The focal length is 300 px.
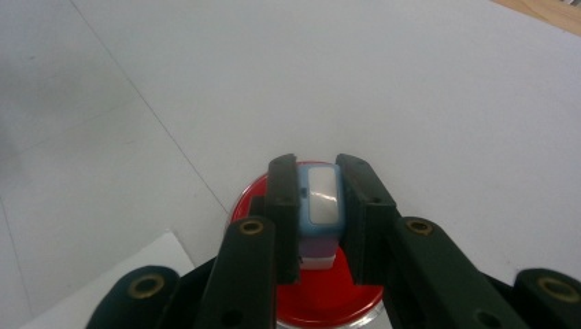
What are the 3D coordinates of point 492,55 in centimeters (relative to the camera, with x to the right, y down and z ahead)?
(15.3, -8.2, 22.2)

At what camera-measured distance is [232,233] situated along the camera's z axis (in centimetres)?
6.9

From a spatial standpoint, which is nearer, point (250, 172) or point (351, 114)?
point (250, 172)

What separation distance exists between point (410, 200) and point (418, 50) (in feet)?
0.440

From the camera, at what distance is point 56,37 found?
0.786ft

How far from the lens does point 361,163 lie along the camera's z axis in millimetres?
97

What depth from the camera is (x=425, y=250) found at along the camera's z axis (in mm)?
63

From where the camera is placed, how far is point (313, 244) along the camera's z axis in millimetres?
90

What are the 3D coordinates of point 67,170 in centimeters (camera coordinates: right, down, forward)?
(-12.6, 0.3, 16.8)

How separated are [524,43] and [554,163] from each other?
120 millimetres

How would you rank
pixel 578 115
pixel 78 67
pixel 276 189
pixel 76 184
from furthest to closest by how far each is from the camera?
pixel 78 67, pixel 578 115, pixel 76 184, pixel 276 189

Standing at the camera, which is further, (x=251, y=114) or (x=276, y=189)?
(x=251, y=114)

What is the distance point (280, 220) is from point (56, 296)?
122 mm

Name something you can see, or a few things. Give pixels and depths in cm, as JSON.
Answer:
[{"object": "stamp", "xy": [319, 206], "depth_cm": 8.8}]

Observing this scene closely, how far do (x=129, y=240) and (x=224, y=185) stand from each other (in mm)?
53

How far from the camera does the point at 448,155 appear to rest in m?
0.170

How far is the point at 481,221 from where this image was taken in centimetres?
14.6

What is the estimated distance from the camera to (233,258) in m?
0.061
